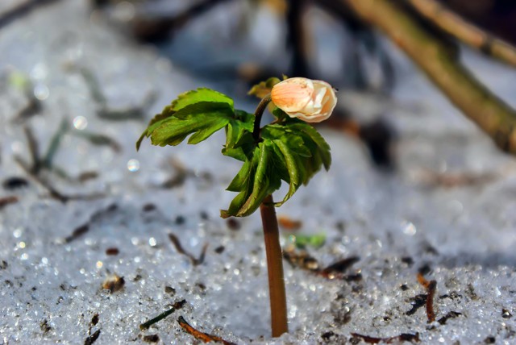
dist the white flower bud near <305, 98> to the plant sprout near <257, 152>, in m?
Roughly 0.019 m in a straight line.
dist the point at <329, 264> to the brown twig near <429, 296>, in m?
Roughly 0.038 m in a straight line.
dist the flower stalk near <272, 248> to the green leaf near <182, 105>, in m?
Roughly 0.040 m in a straight line.
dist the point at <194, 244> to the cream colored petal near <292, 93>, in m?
Roughly 0.088 m in a straight line.
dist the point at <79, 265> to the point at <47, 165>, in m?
Roughly 0.069 m in a straight line.
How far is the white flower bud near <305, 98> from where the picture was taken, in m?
Close to 0.193 m.
